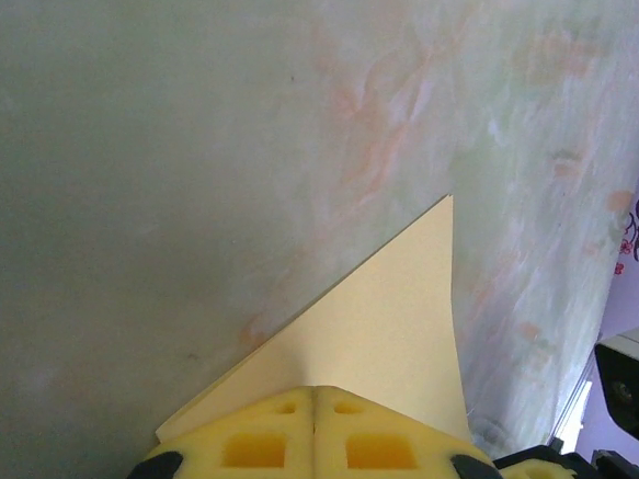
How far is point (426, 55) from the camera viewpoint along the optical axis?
100mm

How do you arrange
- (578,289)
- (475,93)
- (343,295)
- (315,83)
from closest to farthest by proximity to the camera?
(315,83), (343,295), (475,93), (578,289)

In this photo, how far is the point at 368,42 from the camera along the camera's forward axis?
3.29 inches

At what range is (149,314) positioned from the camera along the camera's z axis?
0.198 ft

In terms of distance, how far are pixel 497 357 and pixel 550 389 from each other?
0.668 ft

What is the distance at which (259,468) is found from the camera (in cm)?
6.0

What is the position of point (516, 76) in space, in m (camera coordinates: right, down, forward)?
(0.066, -0.054, 0.145)

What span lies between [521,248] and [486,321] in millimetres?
40

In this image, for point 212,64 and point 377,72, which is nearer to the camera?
point 212,64

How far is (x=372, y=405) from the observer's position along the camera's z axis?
8.0 cm

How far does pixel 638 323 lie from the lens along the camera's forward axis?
57.6 centimetres

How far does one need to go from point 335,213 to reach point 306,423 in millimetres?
40

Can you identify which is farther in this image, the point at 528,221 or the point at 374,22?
the point at 528,221

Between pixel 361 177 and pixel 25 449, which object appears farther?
pixel 361 177

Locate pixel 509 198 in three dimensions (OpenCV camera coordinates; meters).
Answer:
(0.073, -0.016, 0.167)

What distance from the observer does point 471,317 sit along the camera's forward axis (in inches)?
6.59

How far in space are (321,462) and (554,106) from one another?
0.181m

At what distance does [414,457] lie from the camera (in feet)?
0.213

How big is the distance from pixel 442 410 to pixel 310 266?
11.2 cm

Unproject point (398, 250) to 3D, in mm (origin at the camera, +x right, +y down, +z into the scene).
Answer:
(20, 3, 111)

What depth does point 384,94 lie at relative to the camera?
3.59 inches

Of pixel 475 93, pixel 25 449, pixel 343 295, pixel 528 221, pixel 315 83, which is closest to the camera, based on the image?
pixel 25 449

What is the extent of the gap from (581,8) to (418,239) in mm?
141
